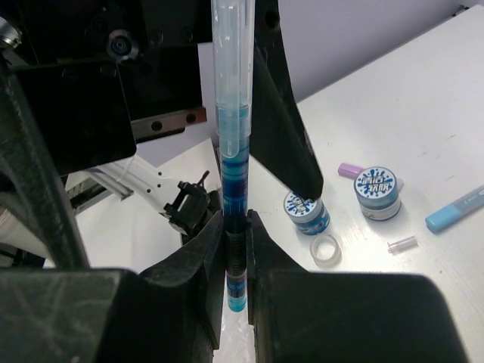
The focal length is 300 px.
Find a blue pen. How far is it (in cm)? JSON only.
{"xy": [467, 203], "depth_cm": 43.8}
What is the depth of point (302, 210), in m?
0.495
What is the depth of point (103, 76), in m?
0.129
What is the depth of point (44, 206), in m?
0.084
